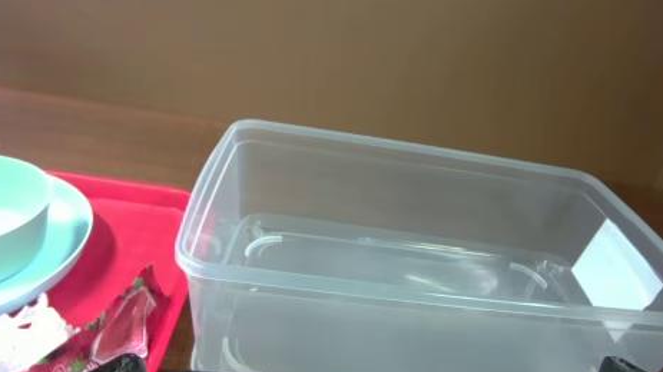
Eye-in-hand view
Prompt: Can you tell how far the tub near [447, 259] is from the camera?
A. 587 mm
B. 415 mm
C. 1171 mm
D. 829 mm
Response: B

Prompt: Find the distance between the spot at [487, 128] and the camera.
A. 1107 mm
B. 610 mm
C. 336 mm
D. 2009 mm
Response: B

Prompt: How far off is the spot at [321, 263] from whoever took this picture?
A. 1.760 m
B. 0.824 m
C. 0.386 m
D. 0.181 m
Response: C

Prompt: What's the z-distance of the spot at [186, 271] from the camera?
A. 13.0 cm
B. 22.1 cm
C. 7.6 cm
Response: B

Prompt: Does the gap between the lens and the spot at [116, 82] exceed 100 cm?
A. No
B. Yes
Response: A

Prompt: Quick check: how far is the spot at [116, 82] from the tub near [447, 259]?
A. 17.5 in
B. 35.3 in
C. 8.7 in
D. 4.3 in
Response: A

